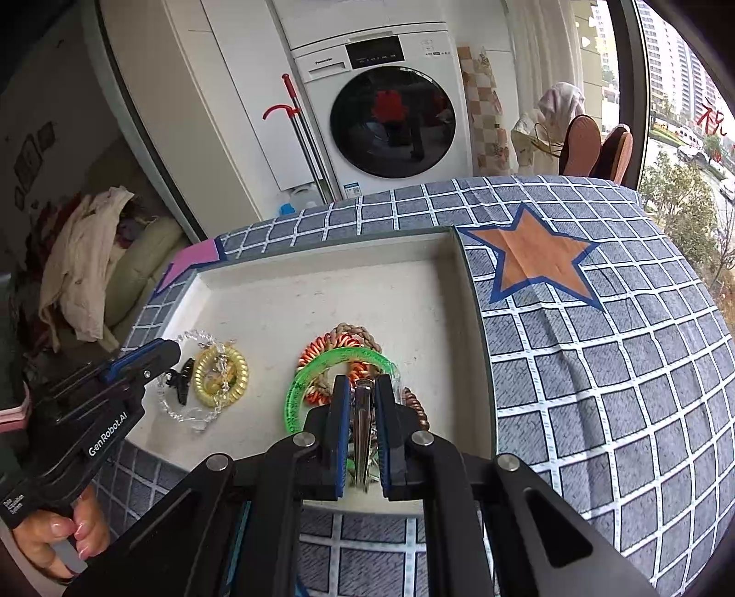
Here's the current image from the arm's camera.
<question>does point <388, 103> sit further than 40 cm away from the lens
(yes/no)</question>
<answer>Yes</answer>
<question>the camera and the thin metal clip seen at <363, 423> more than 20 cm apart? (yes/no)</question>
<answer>No</answer>
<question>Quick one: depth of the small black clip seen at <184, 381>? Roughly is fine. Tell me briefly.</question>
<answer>Around 21 cm.</answer>
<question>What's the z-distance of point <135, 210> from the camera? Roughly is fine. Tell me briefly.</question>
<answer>That's 87 cm.</answer>
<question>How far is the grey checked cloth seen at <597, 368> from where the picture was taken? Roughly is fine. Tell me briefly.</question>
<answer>Estimated at 14 cm.</answer>
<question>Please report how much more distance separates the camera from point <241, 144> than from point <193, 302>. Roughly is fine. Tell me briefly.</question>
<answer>56 cm more distance.</answer>
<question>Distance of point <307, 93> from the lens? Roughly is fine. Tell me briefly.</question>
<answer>Its depth is about 82 cm.</answer>
